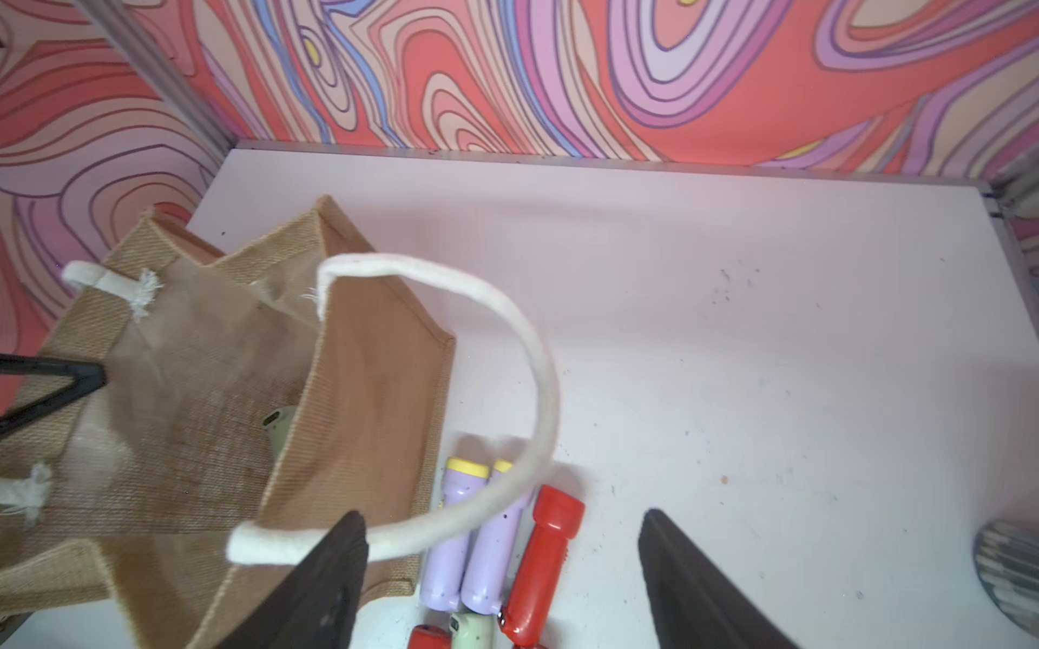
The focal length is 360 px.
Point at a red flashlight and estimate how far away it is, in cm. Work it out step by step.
Pixel: (557, 510)
Endpoints: (521, 562), (559, 575)
Apparent span = √((559 - 521)² + (575 - 562)²) = 40 px
True span ≈ 3.6 cm
Distance = focal length × true span / apparent span = 360 × 3.6 / 40 = 32.4 cm
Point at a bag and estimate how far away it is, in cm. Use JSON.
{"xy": [157, 454], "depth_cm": 27.7}
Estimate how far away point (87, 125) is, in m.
0.496
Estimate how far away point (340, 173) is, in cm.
60.5
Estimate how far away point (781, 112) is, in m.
0.466
